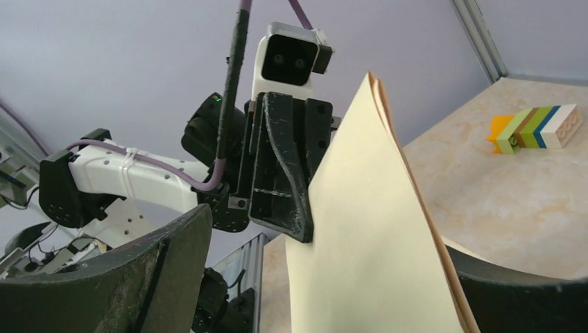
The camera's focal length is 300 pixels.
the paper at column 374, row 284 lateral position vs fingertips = Right 1.2 inches
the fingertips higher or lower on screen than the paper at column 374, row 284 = Higher
